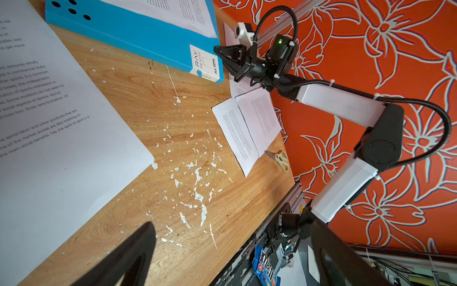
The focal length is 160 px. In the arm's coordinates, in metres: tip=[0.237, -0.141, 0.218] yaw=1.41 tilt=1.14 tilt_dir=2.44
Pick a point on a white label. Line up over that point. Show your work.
White label: at (205, 63)
Spot straight below the gripper: (115, 223)
Offset right in the image ≈ 0.094 m
Offset up in the image ≈ 0.324 m
Image right, in the arm's axes = (cos(yaw), sin(yaw)) = (cos(1.41), sin(1.41)) = (0.160, 0.987)
Image up, in the arm's axes = (-sin(yaw), cos(yaw)) = (-0.987, 0.160)
Move = offset right × image right + offset up × image up = 0.094 × (0.160, 0.987) + 0.324 × (-0.987, 0.160) = (-0.305, 0.145) m
New position = tip + move = (0.237, -0.141) + (-0.305, 0.145) = (-0.068, 0.004) m
Length of the move = √((-0.305)² + 0.145²) = 0.338 m
Lined up already (within 0.02 m)? 0.338 ≥ 0.02, so no
